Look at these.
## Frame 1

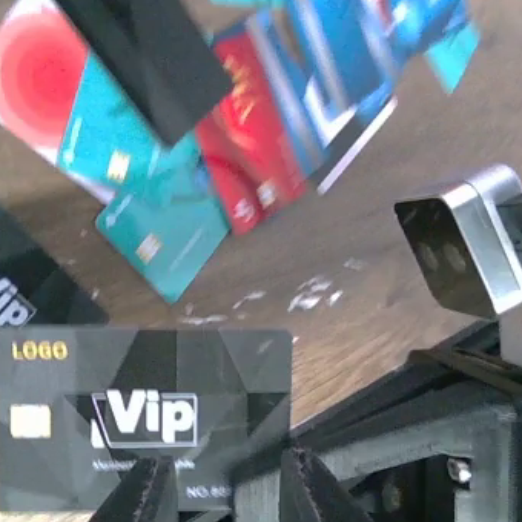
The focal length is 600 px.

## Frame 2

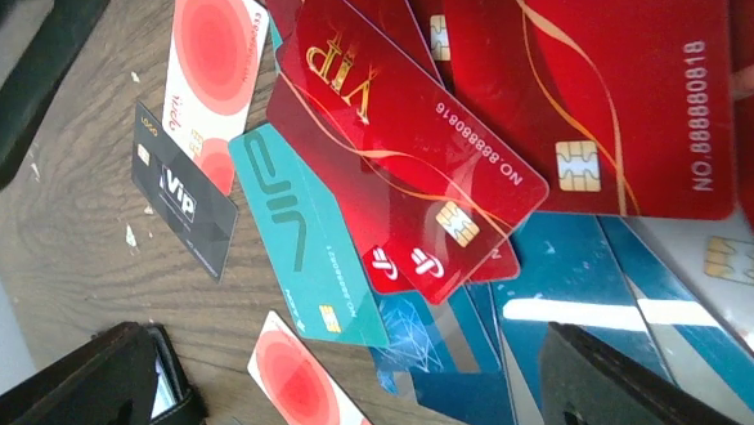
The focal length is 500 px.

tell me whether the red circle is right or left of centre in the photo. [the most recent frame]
left
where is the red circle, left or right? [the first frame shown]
left
